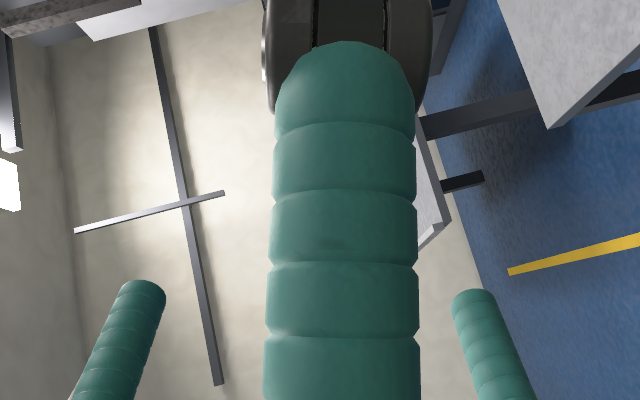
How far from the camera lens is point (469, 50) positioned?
4.205 meters

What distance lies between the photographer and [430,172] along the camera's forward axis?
2631 millimetres

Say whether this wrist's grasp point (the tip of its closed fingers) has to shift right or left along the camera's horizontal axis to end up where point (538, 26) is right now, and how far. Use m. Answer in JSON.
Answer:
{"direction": "right", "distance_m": 0.618}

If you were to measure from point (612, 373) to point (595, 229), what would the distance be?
3.386ft

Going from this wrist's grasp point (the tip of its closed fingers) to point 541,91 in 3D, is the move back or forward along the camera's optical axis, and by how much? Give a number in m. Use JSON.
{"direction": "forward", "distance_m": 1.301}

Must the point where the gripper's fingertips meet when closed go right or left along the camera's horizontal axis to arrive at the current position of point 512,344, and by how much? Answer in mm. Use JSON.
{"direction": "right", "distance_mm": 54}

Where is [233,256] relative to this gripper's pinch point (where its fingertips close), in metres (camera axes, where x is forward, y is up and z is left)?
(5.808, -0.692, 1.068)

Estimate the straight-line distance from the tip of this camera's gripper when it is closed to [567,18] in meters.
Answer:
1.332

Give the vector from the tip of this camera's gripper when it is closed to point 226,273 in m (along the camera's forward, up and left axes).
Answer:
(5.766, -0.896, 1.146)

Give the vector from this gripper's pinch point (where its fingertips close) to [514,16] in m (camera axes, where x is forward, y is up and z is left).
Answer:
(1.346, 0.570, -0.599)

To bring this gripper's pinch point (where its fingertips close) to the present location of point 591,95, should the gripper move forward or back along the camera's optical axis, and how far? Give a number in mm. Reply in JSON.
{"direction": "forward", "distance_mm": 1108}

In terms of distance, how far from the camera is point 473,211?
5278 mm

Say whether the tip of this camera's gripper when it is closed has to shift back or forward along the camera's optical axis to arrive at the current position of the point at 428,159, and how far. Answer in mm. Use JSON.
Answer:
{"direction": "forward", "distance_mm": 2518}

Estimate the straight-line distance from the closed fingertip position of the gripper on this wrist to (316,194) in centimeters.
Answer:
9.1

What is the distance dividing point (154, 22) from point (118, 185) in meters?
2.296

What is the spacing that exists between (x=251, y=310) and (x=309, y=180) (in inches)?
234.07

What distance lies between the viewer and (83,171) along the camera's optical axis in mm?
6322

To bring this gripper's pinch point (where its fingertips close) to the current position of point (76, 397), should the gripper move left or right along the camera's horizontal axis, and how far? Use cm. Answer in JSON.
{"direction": "left", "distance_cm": 5.5}

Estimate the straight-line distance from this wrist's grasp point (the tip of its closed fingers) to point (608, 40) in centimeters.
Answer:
120.7

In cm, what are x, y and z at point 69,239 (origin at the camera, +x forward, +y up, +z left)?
(608.4, -50.0, 317.1)
